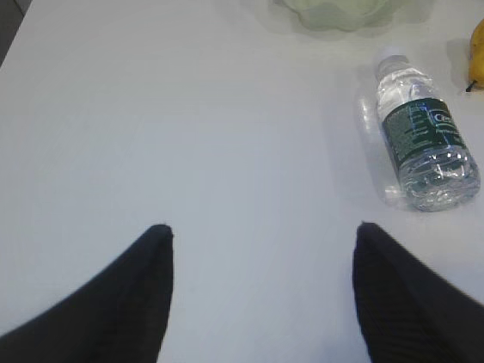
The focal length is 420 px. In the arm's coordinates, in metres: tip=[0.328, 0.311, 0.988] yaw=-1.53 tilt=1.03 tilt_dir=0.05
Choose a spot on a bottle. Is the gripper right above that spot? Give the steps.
Bottle: pixel (422, 144)
Going straight down, the gripper lands: below the picture
Offset right in the picture ≈ 0.131 m
Offset up in the picture ≈ 0.167 m
Picture right, in the arm's axes = (cos(yaw), sin(yaw)) = (cos(-1.53), sin(-1.53)) = (0.041, -0.999)
Picture up, in the arm's axes = (-sin(yaw), cos(yaw)) = (0.999, 0.041)
Move = offset right × picture right + offset up × picture up = 0.131 × (0.041, -0.999) + 0.167 × (0.999, 0.041) = (0.172, -0.124) m
New position = tip + move = (0.328, 0.311) + (0.172, -0.124) = (0.500, 0.187) m
Length of the move = √(0.172² + (-0.124)²) = 0.212 m
Lined up (within 0.02 m)? 0.212 ≥ 0.02, so no
